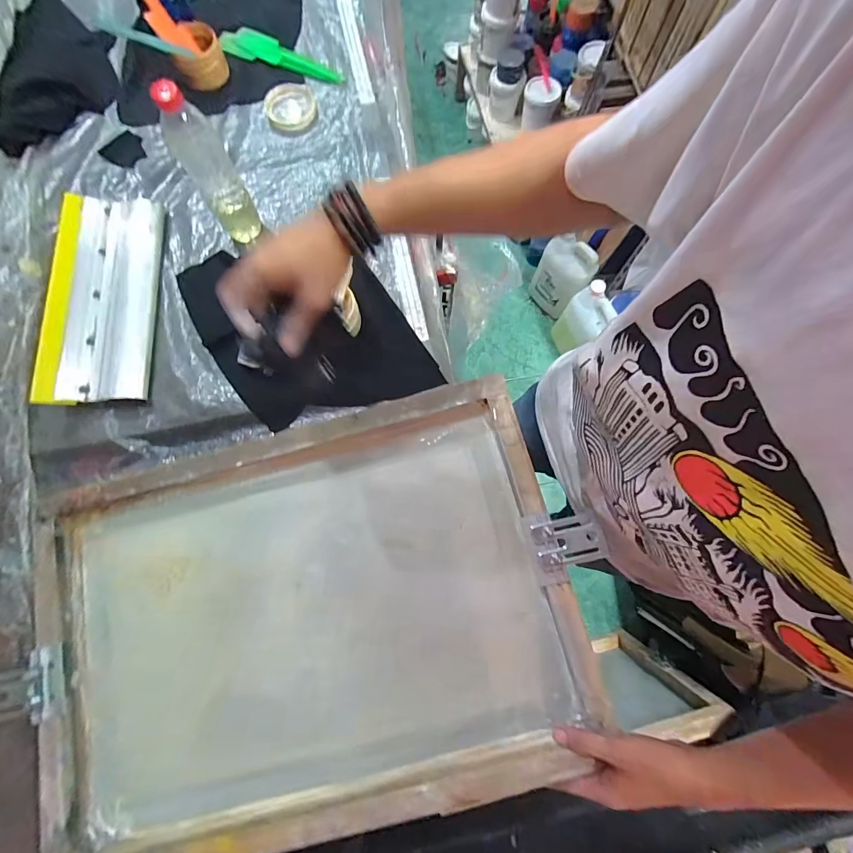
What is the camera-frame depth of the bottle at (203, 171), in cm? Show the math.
Edges: (152, 82), (259, 238)
Real span parallel to the image plane ≈ 27.5 cm
Span in the image = √((259 − 152)² + (238 − 82)²) = 189 px
Focal length ≈ 400 px
Depth = focal length × real span / span in the image = 400 × 27.5 / 189 = 58.2 cm
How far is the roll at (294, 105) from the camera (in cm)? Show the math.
Edges: (263, 109), (318, 109)
Real span parallel to the image plane ≈ 10.3 cm
Span in the image = 318 − 263 = 55 px
Depth = focal length × real span / span in the image = 400 × 10.3 / 55 = 74.9 cm
